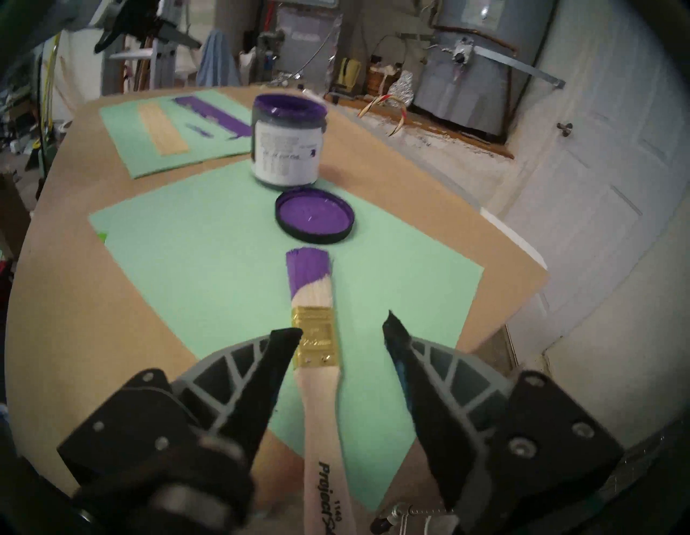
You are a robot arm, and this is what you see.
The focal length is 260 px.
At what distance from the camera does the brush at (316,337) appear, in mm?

147 mm.

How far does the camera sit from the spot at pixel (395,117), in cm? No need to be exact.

134 cm.

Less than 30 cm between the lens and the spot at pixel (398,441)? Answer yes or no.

Yes.

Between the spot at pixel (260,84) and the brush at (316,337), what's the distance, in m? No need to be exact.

1.63 m.

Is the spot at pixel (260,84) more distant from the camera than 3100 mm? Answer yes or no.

No.

